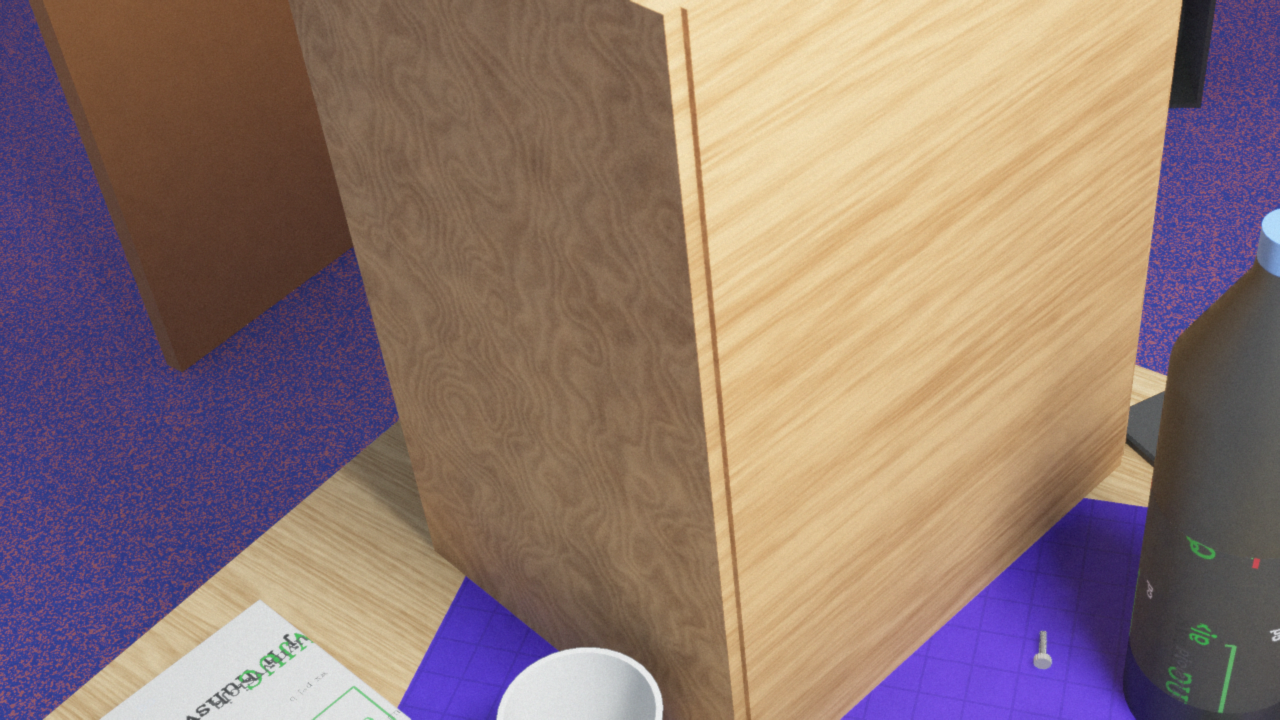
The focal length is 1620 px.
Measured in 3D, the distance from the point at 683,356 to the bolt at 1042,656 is 35.0 centimeters.
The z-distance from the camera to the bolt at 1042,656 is 89.8 centimeters.
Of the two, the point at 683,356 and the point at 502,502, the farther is the point at 502,502.
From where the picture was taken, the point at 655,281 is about 65.4 centimeters away.
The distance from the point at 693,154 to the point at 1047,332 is 33.4 centimeters.
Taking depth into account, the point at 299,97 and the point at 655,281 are 174.2 centimeters apart.
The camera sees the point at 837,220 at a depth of 68.1 centimeters.
